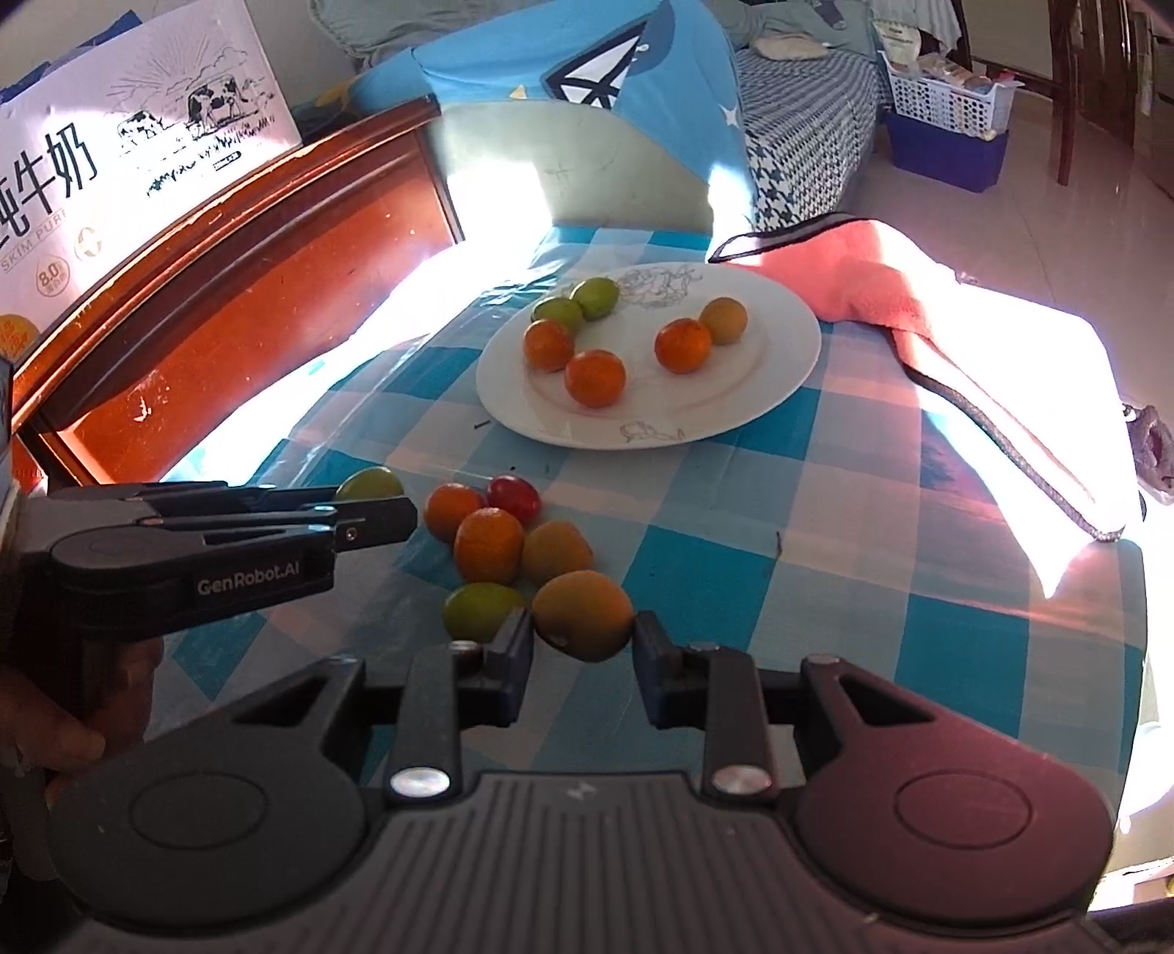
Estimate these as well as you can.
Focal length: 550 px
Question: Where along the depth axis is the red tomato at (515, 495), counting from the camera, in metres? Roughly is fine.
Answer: ~0.24 metres

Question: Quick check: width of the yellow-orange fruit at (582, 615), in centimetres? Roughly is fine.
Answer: ~3 centimetres

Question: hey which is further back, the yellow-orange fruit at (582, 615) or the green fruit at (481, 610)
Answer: the green fruit

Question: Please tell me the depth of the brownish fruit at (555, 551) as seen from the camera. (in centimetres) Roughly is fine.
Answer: ~21 centimetres

